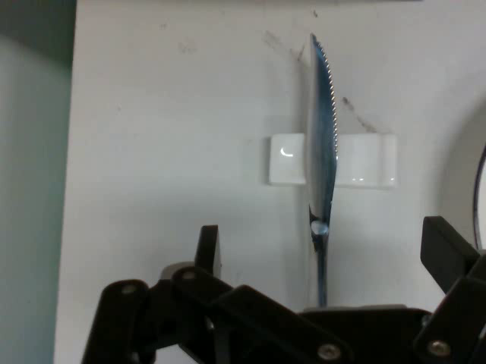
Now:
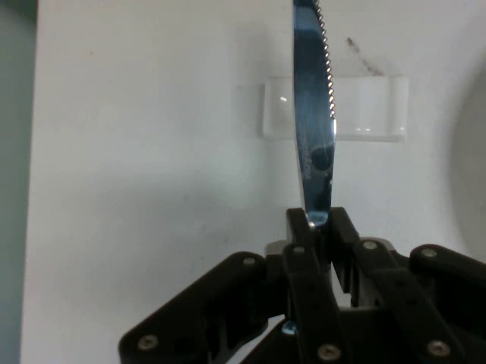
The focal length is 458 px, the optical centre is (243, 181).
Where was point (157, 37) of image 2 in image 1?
[175, 97]
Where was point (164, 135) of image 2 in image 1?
[181, 183]
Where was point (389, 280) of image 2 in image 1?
on the gripper
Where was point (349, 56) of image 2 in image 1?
[345, 113]
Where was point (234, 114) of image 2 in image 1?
[243, 164]
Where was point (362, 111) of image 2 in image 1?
[356, 164]
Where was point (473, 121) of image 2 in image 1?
[457, 171]
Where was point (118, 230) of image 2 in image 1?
[140, 268]
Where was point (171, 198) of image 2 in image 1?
[187, 239]
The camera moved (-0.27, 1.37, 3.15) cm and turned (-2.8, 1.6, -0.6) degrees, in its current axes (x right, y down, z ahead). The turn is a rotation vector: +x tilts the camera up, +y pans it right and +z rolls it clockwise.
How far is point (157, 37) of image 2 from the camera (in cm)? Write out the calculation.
Match in image 1: (175, 97)
Lens distortion: small
Corrected for the turn = (175, 97) rotated by (2.8, -1.6, 0.6) degrees = (162, 72)
Parallax in y = 72 - 37 = 35 px
Pixels from centre = 72 - 181 = -109 px
Depth = (focal length * move down - pixels from centre * move ahead) / parallax = (458 * 1.37 - (-109) * 3.15) / 35 = (627.46 - (-343.35)) / 35 = 970.81 / 35 = 27.7 cm
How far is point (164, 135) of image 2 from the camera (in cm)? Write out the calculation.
Match in image 1: (181, 183)
Lens distortion: small
Corrected for the turn = (181, 183) rotated by (2.8, -1.6, 0.6) degrees = (168, 160)
Parallax in y = 160 - 135 = 25 px
Pixels from centre = 160 - 181 = -21 px
Depth = (focal length * move down - pixels from centre * move ahead) / parallax = (458 * 1.37 - (-21) * 3.15) / 25 = (627.46 - (-66.15)) / 25 = 693.61 / 25 = 27.7 cm
